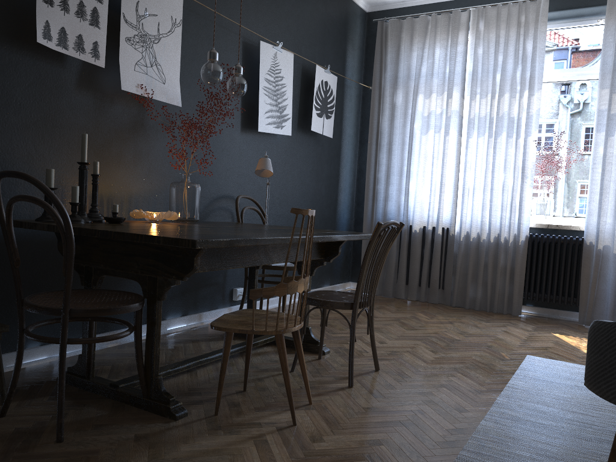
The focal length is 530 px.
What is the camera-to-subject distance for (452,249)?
16.5 feet

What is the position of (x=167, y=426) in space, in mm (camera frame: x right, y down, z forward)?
(-529, 705, 2008)

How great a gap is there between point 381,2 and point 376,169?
68.1 inches

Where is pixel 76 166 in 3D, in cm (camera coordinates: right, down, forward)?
(-121, -38, 279)

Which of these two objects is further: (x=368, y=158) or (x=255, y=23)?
(x=368, y=158)

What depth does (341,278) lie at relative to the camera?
18.5 feet

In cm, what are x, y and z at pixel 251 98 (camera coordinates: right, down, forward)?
(-43, -106, 404)

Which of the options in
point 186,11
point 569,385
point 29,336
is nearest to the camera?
point 29,336

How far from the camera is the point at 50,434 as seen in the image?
1.89 m

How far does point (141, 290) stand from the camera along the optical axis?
128 inches

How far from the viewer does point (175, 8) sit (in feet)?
10.4

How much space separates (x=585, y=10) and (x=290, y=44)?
2615 mm

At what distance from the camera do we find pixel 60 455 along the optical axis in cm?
174

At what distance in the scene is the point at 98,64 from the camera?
2.74 metres

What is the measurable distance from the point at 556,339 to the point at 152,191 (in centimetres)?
302

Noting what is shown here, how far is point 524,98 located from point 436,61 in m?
0.93

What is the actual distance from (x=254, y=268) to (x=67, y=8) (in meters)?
1.73

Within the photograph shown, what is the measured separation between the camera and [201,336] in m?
3.38

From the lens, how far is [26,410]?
2.08 metres

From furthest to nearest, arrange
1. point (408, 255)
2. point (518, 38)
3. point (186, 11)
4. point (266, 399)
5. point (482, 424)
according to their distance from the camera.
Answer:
point (408, 255) → point (518, 38) → point (186, 11) → point (266, 399) → point (482, 424)

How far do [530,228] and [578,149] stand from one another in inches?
31.0

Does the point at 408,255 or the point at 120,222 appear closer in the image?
the point at 120,222

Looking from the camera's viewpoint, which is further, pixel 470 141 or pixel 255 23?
pixel 470 141
